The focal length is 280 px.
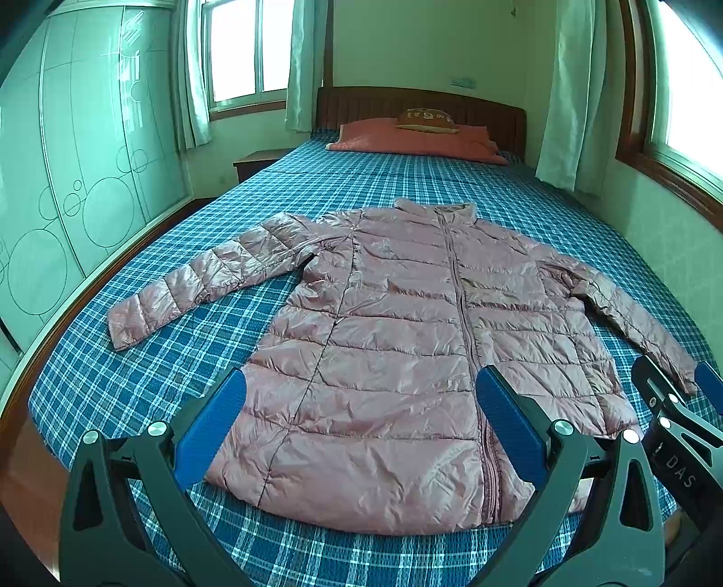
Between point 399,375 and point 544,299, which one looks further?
point 544,299

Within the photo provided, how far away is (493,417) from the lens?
8.7 cm

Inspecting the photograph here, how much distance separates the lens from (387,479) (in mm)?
199

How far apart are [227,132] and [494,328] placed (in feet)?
7.80

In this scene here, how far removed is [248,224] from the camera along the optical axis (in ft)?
2.04

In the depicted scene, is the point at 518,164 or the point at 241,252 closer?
the point at 241,252

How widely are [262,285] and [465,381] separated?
1.075 ft

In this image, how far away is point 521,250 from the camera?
0.53 metres

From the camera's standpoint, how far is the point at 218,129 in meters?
1.81

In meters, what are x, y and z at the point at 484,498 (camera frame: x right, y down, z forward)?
(0.111, 0.185, 0.185)

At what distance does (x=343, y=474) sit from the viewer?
0.20 metres

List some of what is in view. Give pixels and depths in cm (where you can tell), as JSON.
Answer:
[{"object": "green wardrobe", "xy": [68, 181]}, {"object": "red pillow", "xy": [416, 140], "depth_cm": 130.6}, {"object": "nightstand", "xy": [258, 160], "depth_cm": 163.5}, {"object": "pink quilted puffer jacket", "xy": [398, 343], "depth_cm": 33.3}, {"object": "small brown cushion", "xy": [427, 120], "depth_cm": 129.2}, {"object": "blue plaid bed", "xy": [190, 361], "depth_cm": 30.9}]

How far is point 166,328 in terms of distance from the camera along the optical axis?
347mm

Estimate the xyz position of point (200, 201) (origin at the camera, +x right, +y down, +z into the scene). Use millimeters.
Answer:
(-1524, -874, 2241)

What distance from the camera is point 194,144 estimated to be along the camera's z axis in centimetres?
178.2

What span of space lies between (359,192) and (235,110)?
5.823 ft

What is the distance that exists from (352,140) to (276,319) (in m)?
1.36

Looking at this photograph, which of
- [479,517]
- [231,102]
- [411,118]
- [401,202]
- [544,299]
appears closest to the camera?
[479,517]
